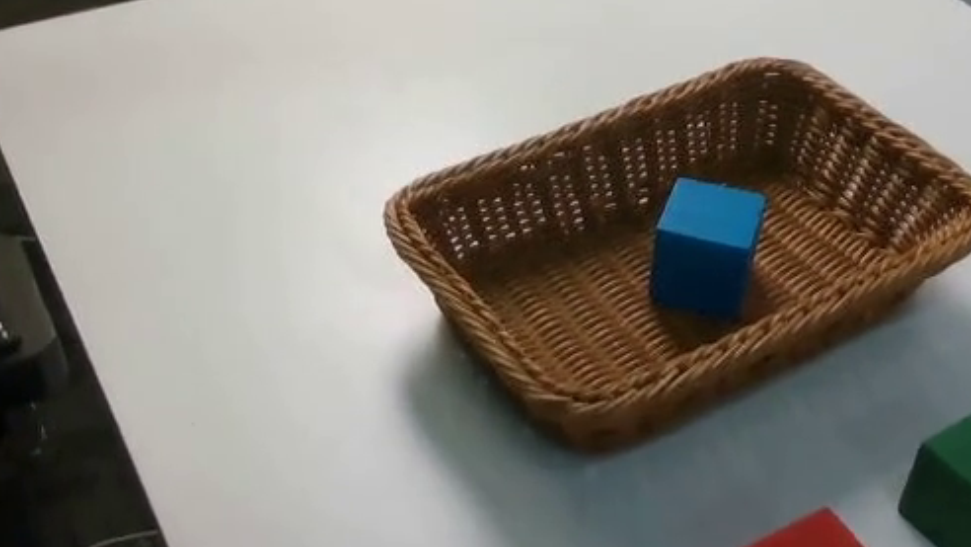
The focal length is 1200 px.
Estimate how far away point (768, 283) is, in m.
0.680
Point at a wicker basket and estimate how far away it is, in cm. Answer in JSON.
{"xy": [527, 237], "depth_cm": 69.2}
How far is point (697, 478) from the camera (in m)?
0.589
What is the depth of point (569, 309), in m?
0.657
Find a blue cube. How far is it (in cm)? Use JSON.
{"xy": [711, 222], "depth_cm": 63.0}
